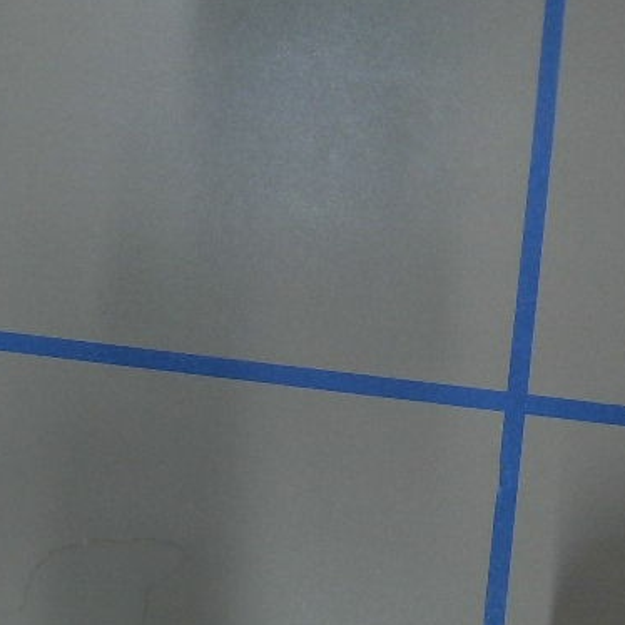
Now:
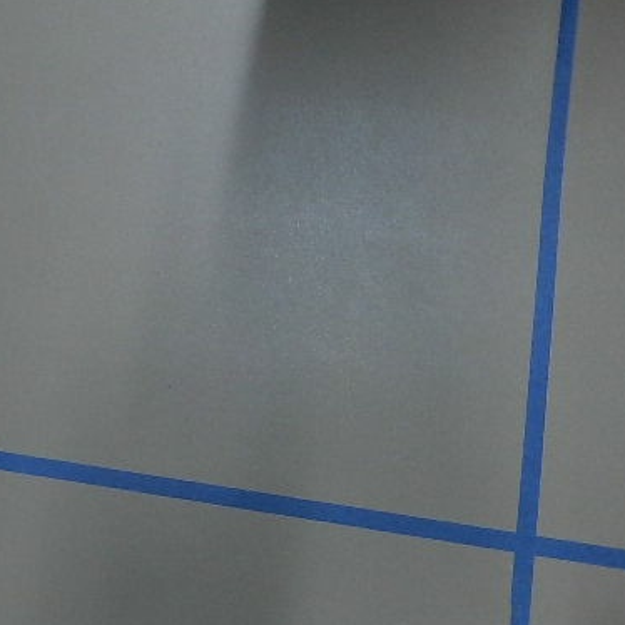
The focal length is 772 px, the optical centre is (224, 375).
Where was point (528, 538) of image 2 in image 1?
[519, 397]
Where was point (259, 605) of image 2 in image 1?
[240, 475]
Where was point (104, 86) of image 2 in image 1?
out of view
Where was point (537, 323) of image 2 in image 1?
[533, 168]
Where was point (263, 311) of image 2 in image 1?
[236, 165]
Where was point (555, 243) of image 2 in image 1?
[555, 78]
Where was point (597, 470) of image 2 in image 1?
[593, 324]
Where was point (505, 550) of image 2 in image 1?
[494, 410]
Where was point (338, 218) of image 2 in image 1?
[317, 57]
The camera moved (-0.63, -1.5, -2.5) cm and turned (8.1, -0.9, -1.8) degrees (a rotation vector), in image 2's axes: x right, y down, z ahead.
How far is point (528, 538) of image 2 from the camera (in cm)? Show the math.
Match in image 1: (519, 397)
Lens distortion: small
With the camera's turn undone = (519, 397) rotated by (-8.1, 0.9, 1.8) degrees = (535, 518)
Disparity in y = 518 - 538 = -20 px
Pixels from centre = 518 - 375 = 143 px
Depth = (focal length × move down - pixels from centre × move ahead) / disparity = (772 × (-1.5) - 143 × (-2.5)) / (-20) = (-1158 - (-357.5)) / (-20) = -800.5 / (-20) = 40.0 cm
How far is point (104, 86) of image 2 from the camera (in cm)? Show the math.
Match in image 1: out of view, so can't triangulate
Depth by eye ≈ 47.3 cm
